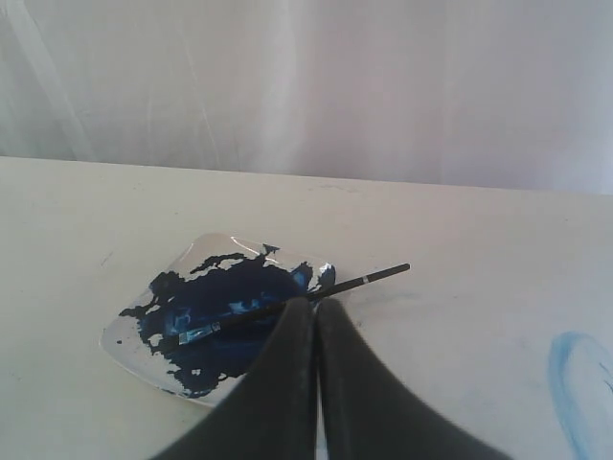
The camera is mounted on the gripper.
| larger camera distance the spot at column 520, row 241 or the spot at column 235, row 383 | The spot at column 520, row 241 |
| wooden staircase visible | False |
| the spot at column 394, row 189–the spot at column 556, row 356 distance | 362 millimetres |
